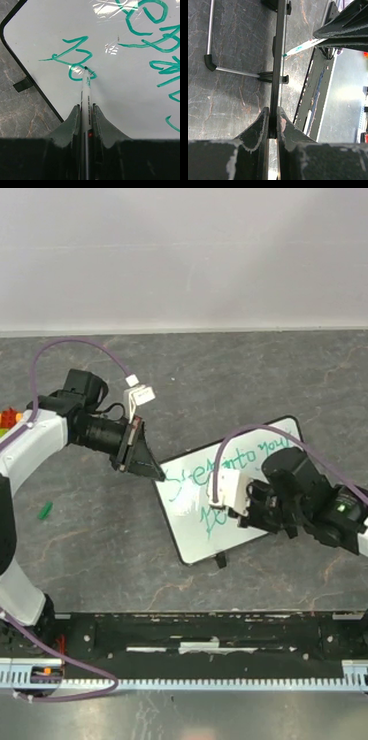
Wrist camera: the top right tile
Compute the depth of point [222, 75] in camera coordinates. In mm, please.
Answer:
259 mm
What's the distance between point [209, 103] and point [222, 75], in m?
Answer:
0.050 m
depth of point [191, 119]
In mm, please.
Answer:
224 mm
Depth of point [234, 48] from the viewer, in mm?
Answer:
275 mm
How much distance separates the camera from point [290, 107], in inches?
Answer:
15.2 in
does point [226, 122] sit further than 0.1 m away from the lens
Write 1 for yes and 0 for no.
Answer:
1
